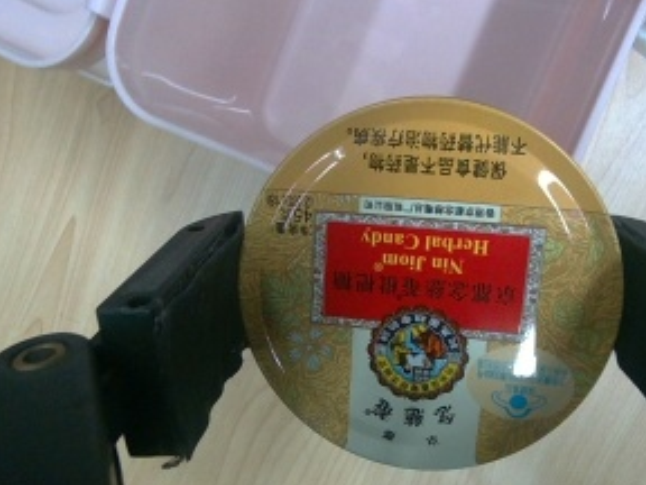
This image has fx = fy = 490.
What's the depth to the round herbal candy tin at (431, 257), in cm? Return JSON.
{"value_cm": 8.4}
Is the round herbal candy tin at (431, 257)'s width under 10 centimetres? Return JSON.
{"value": true}
